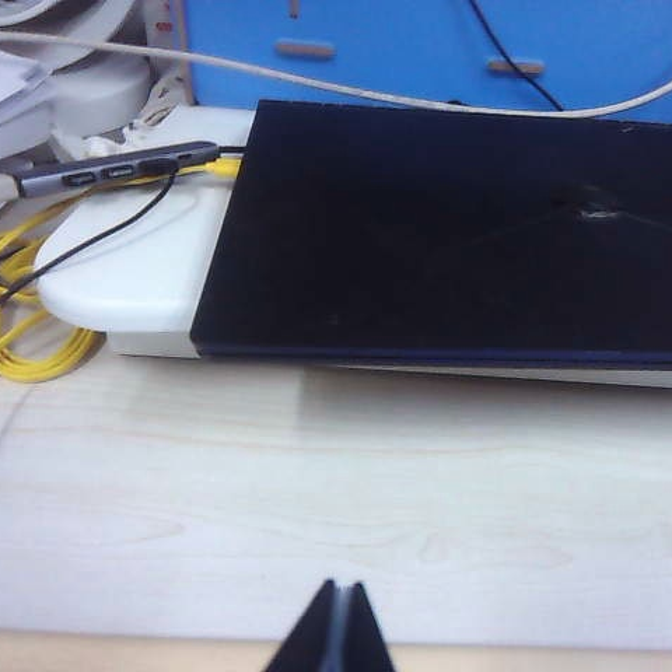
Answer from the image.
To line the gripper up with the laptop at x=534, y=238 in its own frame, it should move 67 millimeters to the right and 24 millimeters down.
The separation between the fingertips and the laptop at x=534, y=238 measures 230 millimeters.
